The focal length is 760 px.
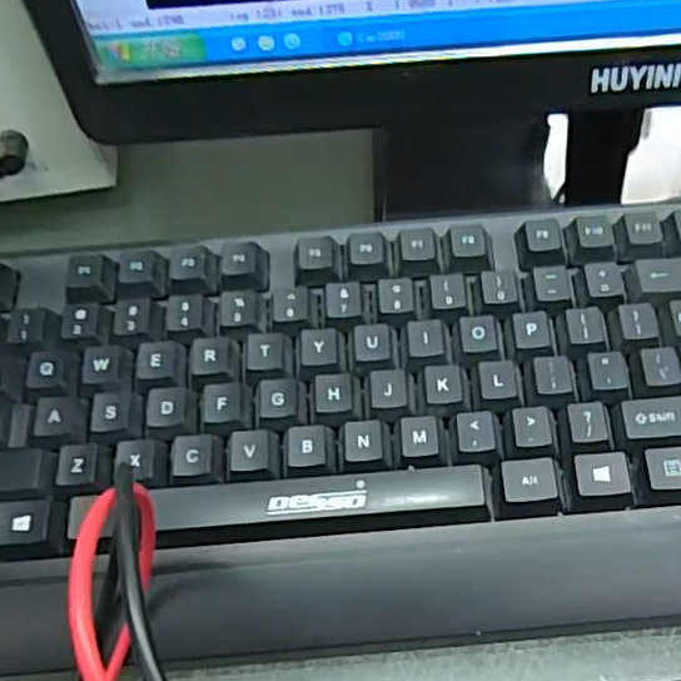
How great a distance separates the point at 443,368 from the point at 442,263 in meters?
0.05

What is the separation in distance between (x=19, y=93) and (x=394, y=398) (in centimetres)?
21.2

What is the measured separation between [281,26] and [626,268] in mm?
150

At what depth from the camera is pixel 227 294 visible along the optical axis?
0.30 meters

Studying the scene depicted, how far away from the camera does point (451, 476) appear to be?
248mm

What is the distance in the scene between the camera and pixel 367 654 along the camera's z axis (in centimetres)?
24.4

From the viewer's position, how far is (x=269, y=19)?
11.90 inches

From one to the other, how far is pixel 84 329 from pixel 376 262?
0.359 ft

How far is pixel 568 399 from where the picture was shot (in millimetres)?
257

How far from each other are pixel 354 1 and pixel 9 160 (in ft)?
0.55

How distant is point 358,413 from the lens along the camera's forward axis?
26.7cm

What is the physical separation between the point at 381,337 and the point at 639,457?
10.1 cm

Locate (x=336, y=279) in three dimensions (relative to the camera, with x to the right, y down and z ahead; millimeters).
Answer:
(1, -20, 300)

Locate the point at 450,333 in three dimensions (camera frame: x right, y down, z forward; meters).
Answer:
(0.041, -0.001, 0.278)

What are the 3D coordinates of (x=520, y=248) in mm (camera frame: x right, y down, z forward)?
(70, -33, 296)

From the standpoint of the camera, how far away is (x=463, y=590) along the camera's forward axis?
238 millimetres

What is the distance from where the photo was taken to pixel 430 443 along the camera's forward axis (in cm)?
25.6

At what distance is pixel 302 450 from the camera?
26.2cm
